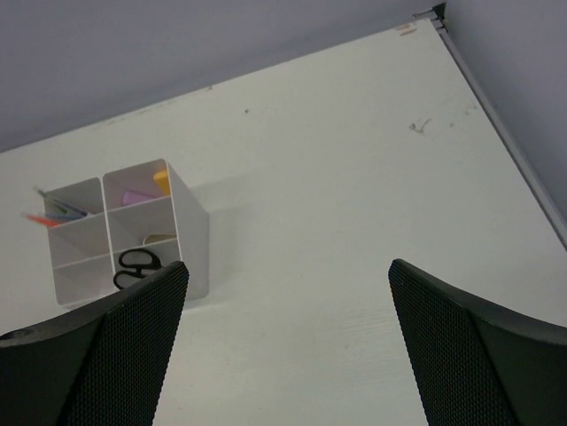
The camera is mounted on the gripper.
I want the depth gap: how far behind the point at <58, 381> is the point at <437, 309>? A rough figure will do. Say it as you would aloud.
Three centimetres
